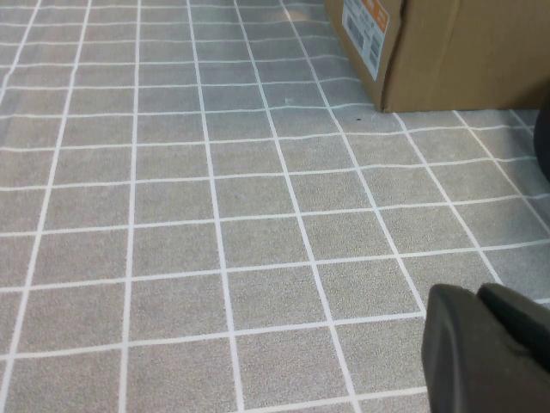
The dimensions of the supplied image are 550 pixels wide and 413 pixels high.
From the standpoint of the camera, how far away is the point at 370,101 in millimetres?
411

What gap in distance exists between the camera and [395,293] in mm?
271

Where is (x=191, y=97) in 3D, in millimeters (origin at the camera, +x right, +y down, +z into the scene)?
(-63, -93, 403)

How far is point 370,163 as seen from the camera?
0.354 metres

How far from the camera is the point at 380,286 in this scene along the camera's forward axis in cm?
27.4

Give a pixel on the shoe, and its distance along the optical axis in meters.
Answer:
(543, 142), 0.357 meters

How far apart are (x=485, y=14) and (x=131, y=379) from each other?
1.046 ft

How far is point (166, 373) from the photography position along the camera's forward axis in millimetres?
232

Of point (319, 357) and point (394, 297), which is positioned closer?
point (319, 357)

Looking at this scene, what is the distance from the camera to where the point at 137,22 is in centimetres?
49.6

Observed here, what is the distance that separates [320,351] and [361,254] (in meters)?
0.069

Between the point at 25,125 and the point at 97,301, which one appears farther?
the point at 25,125

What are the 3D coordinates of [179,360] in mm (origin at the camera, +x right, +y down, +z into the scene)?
(-42, 65, 237)

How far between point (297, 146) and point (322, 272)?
0.377 feet

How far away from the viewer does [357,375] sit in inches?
9.28

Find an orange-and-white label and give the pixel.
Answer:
[369,29]

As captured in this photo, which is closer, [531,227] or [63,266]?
[63,266]

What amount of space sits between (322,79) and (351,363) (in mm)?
266

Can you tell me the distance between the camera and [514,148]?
1.231 feet
